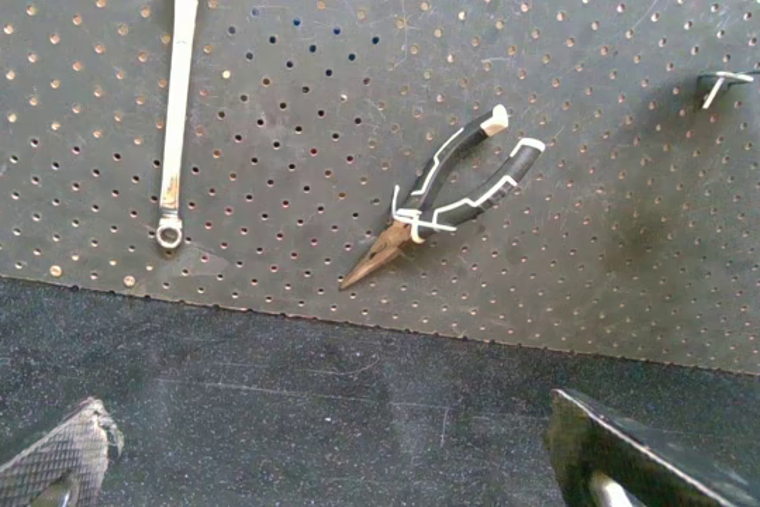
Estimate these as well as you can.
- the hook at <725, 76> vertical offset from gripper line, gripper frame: 1.8 inches up
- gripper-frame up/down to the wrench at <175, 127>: 0.7 inches up
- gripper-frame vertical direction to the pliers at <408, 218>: down
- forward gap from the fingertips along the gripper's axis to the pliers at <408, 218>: 9.1 inches
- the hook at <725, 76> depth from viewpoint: 12.2 inches
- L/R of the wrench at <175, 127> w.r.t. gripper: left
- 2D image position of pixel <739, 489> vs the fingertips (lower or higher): lower
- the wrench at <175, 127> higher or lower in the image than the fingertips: higher
